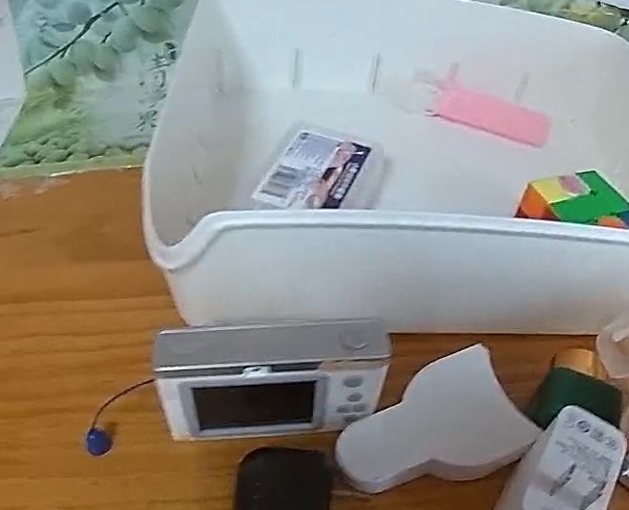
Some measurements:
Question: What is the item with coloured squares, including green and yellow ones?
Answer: It is a puzzle cube.

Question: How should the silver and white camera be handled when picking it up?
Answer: Grip it gently by its sides, keeping off the screen and buttons, and avoid dropping it.

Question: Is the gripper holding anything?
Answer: Nothing that can be seen.

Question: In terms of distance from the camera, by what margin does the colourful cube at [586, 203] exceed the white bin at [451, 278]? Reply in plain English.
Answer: Just about 3.9 cm.

